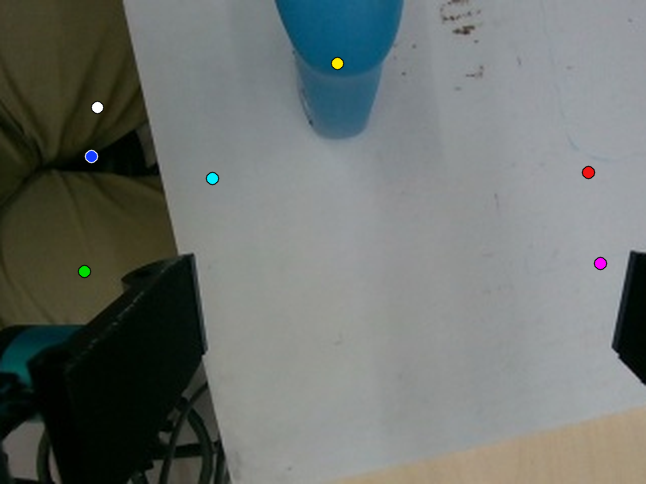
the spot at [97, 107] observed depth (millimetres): 480
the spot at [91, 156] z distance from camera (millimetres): 542
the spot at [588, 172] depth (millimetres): 316
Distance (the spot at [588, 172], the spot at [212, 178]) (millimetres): 280
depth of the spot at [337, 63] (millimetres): 174
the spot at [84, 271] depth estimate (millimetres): 446
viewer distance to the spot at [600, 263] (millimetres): 317
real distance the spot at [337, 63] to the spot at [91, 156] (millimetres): 462
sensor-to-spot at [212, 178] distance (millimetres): 324
